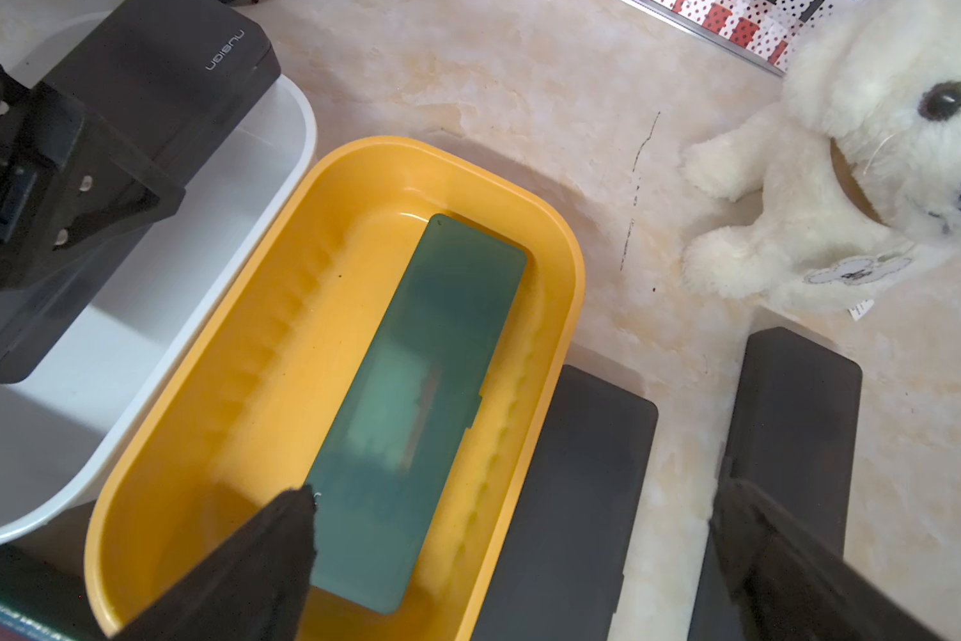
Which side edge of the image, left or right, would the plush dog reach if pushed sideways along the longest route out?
left
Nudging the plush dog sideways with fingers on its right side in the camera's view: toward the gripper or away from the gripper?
toward the gripper
